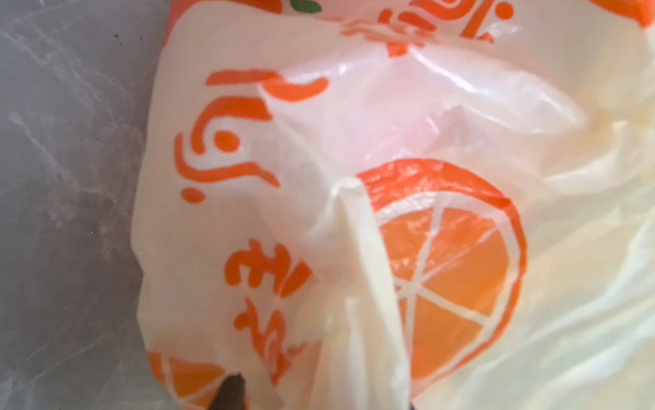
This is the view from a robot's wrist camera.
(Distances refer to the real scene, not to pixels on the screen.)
point (170,409) to point (86,196) dist	76 millimeters.
camera-to-point (1,187) distance	139 millimeters.
point (86,196) camera distance	151 millimeters.
camera-to-point (62,10) distance	144 millimeters.
camera depth of point (52,221)	146 millimeters.
point (66,164) depth (from camera)	147 millimeters.
